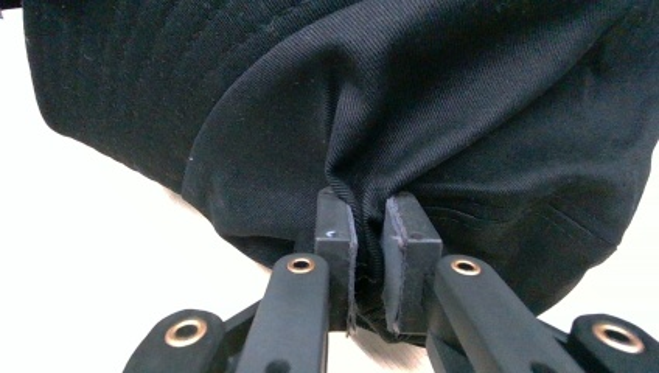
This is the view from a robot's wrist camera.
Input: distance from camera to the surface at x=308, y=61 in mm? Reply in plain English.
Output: In camera coordinates, the surface at x=308, y=61 has a depth of 81 mm.
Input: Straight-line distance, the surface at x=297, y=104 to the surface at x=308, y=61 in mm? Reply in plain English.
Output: The surface at x=297, y=104 and the surface at x=308, y=61 are 12 mm apart.
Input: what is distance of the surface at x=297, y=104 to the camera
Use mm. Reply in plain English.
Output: The estimated depth of the surface at x=297, y=104 from the camera is 88 mm.
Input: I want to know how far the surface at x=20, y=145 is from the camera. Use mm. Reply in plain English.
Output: The surface at x=20, y=145 is at a depth of 244 mm.
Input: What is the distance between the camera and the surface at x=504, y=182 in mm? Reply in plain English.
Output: The surface at x=504, y=182 appears at a camera distance of 85 mm.
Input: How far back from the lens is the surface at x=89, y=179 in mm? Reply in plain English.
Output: In camera coordinates, the surface at x=89, y=179 has a depth of 221 mm.
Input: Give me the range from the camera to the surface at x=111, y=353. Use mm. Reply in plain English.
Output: Looking through the camera, the surface at x=111, y=353 is about 145 mm away.
